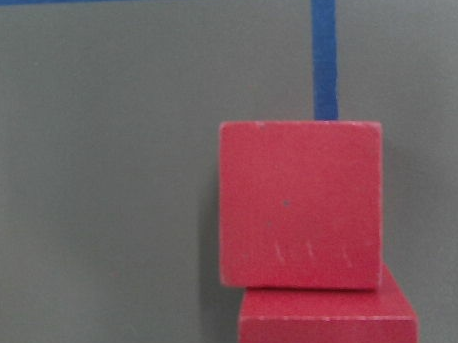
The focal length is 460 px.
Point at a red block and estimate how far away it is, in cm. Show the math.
Pixel: (326, 333)
Edges: (239, 320), (417, 320)
Apparent size = 417 - 239 = 178 px
Real size: about 4.8 cm
Depth = focal length * real size / apparent size = 460 * 4.8 / 178 = 12.4 cm
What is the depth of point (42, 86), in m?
0.20
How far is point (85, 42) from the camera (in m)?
0.20
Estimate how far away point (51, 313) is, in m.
0.20
